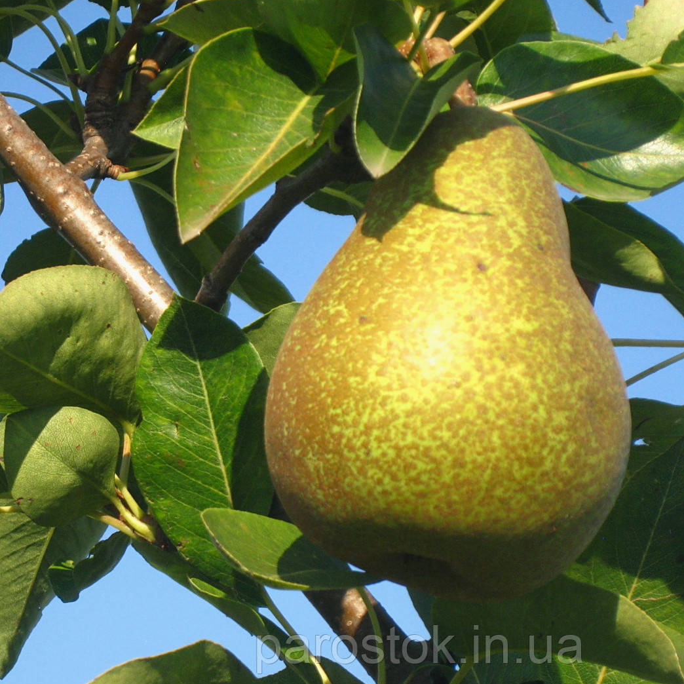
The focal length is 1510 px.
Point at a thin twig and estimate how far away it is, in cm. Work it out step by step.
Location: (272, 219)
Edges: (195, 299), (341, 151)
Span in pixels = √((341 - 195)² + (299 - 151)²) = 208 px
Actual span ≈ 5.0 cm
Distance = focal length × actual span / span in pixels = 1510 × 5.0 / 208 = 36.3 cm
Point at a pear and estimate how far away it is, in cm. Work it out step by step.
Location: (451, 379)
Edges: (440, 593), (467, 107)
Span in pixels = √((467 - 440)² + (593 - 107)²) = 487 px
Actual span ≈ 9.9 cm
Distance = focal length × actual span / span in pixels = 1510 × 9.9 / 487 = 30.7 cm
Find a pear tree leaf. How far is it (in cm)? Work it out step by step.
Location: (200, 432)
Edges: (195, 303), (215, 582)
Span in pixels = √((215 - 195)² + (582 - 303)²) = 280 px
Actual span ≈ 6.9 cm
Distance = focal length × actual span / span in pixels = 1510 × 6.9 / 280 = 37.2 cm
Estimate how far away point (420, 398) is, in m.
0.296
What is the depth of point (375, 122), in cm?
31.9
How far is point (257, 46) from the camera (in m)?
0.342
